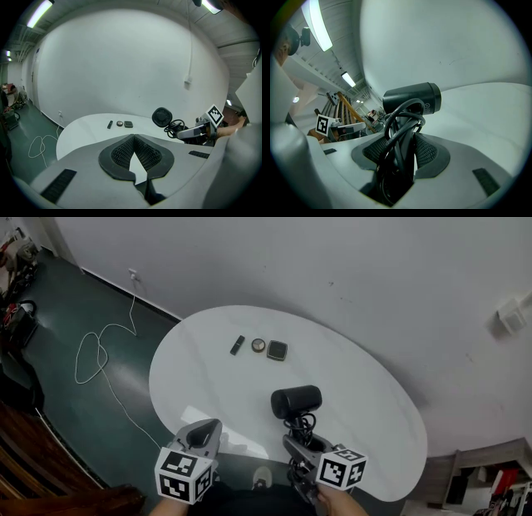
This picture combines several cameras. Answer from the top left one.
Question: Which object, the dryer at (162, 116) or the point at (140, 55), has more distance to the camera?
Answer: the point at (140, 55)

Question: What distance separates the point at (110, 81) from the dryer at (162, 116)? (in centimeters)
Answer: ~57.5 cm

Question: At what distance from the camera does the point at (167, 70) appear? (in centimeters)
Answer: ~55.9 cm

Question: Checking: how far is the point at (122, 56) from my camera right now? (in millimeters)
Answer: ~521 mm

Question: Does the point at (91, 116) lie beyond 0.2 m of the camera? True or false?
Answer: true

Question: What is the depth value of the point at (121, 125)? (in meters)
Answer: ~0.449 m

